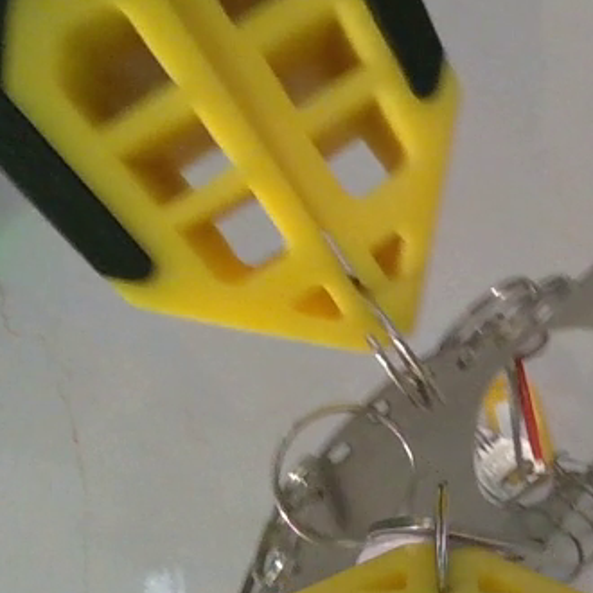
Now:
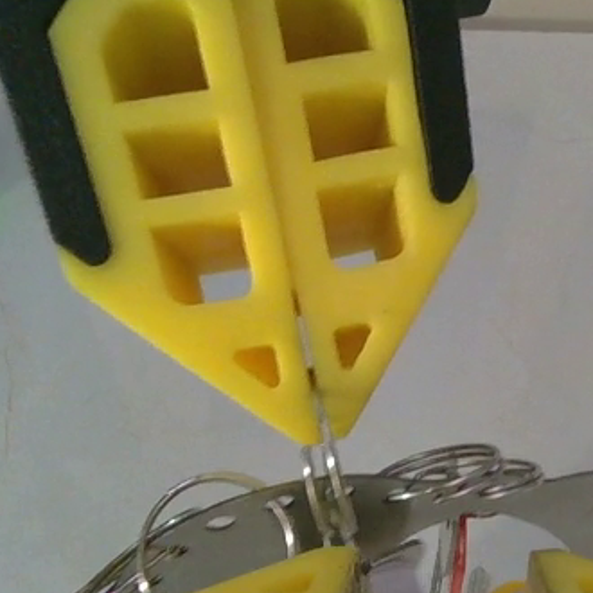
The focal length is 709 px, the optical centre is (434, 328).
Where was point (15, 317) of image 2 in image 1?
[58, 346]
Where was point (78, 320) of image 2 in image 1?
[118, 333]
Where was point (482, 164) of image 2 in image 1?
[493, 41]
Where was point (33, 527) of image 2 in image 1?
[129, 556]
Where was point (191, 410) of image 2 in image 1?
[251, 398]
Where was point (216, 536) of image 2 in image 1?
moved
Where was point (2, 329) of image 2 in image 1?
[49, 362]
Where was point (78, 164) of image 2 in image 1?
moved
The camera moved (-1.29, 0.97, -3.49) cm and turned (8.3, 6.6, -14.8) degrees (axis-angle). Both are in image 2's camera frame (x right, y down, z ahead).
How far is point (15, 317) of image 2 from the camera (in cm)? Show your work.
In image 1: (58, 346)
Lens distortion: small
With the camera's turn undone = (58, 346) rotated by (-8.3, -6.6, 14.8) degrees = (-60, 338)
Shift in x = -60 - 15 = -75 px
Pixels from centre = -60 - 434 = -494 px
Depth = (focal length · move right - pixels from centre · move ahead) / shift = (709 · (-1.29) - (-494) · (-3.49)) / (-75) = (-914.61 - 1724.06) / (-75) = -2638.67 / (-75) = 35.2 cm
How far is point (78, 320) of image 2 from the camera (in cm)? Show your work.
In image 1: (118, 333)
Lens distortion: small
With the camera's turn undone = (118, 333) rotated by (-8.3, -6.6, 14.8) degrees = (10, 341)
Shift in x = 10 - 78 = -68 px
Pixels from centre = 10 - 434 = -424 px
Depth = (focal length · move right - pixels from centre · move ahead) / shift = (709 · (-1.29) - (-424) · (-3.49)) / (-68) = (-914.61 - 1479.76) / (-68) = -2394.37 / (-68) = 35.2 cm
